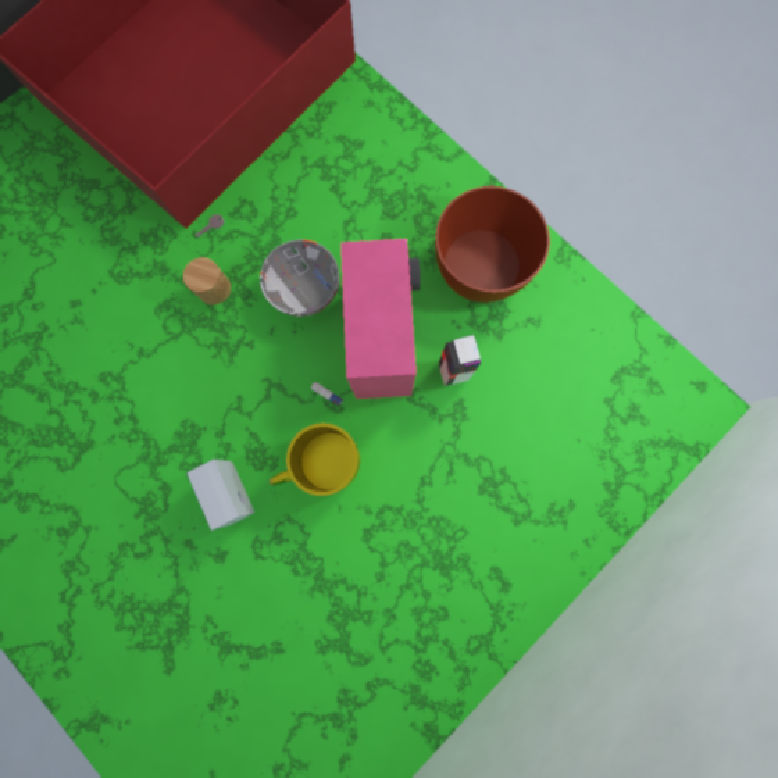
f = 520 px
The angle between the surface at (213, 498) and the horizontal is 0 deg.
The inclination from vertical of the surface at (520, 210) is 6 deg.
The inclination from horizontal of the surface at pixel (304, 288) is 0 deg.
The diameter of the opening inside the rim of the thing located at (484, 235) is 132 mm.
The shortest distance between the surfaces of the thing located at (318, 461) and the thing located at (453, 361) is 138 mm.
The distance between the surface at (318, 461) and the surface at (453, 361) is 218 mm.
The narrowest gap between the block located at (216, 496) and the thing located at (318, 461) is 42 mm.
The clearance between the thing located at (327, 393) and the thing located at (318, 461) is 33 mm.
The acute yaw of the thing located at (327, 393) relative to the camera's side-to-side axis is 32 deg.
